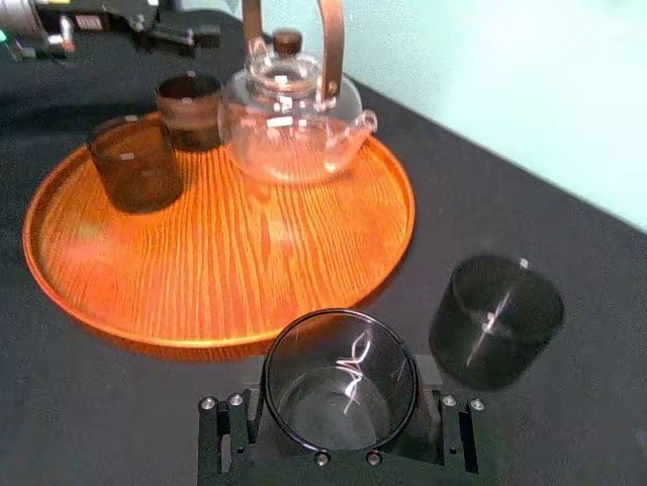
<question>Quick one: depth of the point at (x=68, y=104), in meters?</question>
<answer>Around 0.496 meters.</answer>
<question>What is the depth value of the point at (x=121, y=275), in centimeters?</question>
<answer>29.7 centimeters from the camera.</answer>
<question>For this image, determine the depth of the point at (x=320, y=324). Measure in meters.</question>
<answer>I'd say 0.189 meters.</answer>
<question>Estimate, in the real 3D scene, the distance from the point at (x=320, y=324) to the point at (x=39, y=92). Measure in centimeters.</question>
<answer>They're about 55.3 centimeters apart.</answer>
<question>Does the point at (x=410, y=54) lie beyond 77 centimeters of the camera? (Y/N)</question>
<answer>N</answer>
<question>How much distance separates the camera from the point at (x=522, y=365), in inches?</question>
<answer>The depth is 9.0 inches.</answer>
